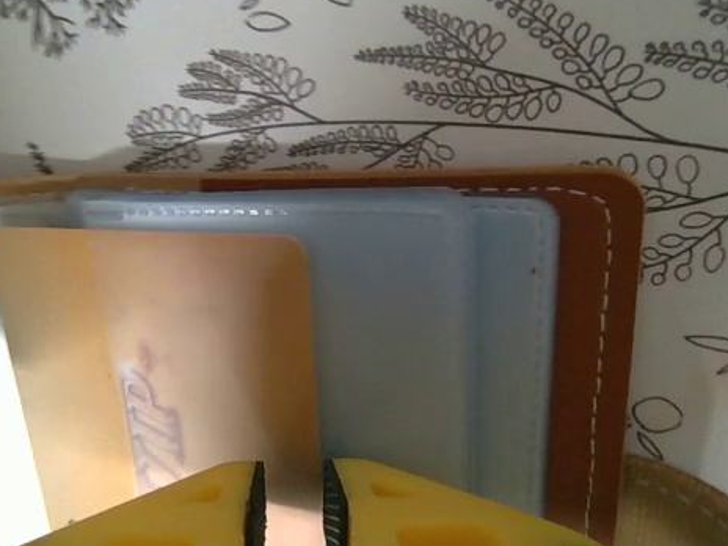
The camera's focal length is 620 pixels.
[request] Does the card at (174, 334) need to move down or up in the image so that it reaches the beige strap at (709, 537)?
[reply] down
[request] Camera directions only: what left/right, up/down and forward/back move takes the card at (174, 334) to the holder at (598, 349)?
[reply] right 2.3 inches, then down 0.0 inches, then back 0.5 inches
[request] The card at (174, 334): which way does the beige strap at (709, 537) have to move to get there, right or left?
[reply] left
